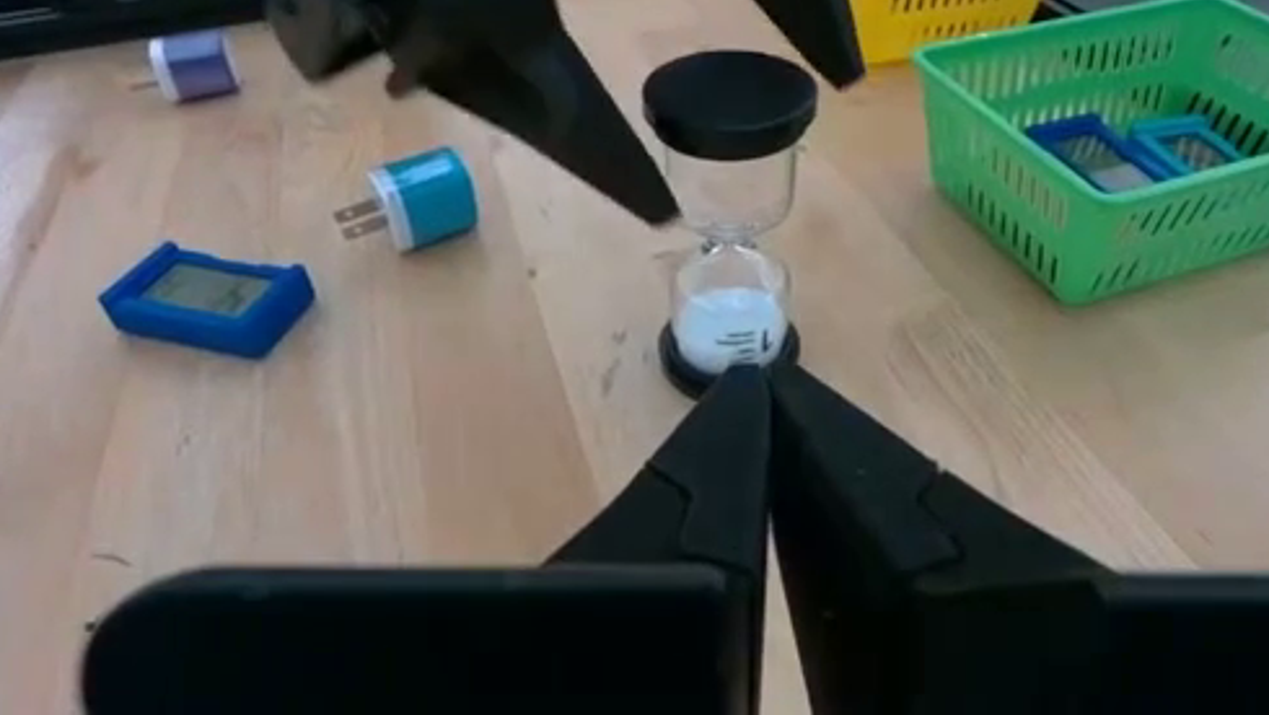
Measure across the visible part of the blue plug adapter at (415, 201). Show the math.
True size ~ 5.4 cm
Edge pixels: (343, 225), (470, 183)
Apparent size = sqrt((470 - 343)**2 + (225 - 183)**2) = 134 px
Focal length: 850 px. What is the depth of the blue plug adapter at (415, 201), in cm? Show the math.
Depth = focal length * true size / apparent size = 850 * 5.4 / 134 = 34.3 cm
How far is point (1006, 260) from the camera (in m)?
0.316
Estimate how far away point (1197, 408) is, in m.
0.257
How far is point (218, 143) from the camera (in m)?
0.404
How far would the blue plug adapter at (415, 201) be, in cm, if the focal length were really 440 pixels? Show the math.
Depth = focal length * true size / apparent size = 440 * 5.4 / 134 = 17.7 cm
